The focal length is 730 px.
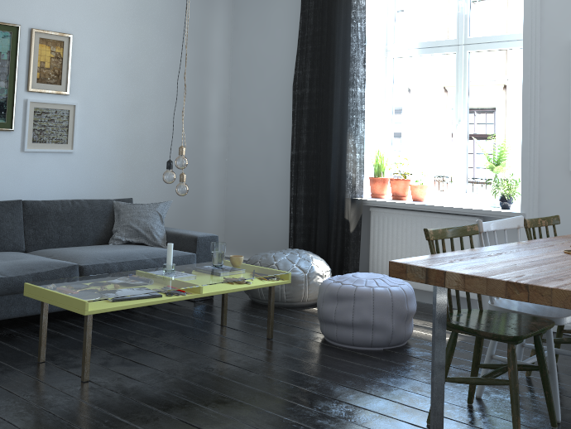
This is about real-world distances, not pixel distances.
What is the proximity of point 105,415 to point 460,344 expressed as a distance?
2260 mm

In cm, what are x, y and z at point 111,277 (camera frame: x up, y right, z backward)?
(-91, -260, -1128)

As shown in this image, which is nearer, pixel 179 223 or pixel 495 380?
pixel 495 380

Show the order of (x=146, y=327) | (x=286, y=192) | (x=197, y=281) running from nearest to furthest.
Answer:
(x=146, y=327) < (x=286, y=192) < (x=197, y=281)

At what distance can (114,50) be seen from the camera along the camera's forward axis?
6.19 m

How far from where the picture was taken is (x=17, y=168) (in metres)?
5.70

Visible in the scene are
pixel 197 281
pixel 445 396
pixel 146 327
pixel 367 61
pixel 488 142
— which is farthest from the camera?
pixel 197 281

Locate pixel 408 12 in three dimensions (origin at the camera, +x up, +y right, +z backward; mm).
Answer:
(1774, 1085, -6224)

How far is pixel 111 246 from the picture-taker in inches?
221

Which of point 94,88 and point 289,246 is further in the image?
point 289,246

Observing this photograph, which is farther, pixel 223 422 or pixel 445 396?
pixel 445 396

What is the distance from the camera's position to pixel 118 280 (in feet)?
35.5

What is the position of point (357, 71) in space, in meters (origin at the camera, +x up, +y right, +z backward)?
(1.16, 0.59, -5.83)

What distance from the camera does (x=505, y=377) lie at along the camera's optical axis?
3.94 metres

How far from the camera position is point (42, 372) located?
3829 millimetres

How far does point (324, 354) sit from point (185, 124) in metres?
3.20

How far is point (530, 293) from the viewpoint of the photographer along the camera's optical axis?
253cm

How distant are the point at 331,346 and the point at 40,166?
2835mm

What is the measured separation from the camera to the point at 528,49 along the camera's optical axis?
16.2 feet

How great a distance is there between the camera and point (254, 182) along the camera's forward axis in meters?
6.96

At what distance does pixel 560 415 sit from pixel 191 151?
4.39 m

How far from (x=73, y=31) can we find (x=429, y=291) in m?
3.53

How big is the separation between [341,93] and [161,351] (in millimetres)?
2716
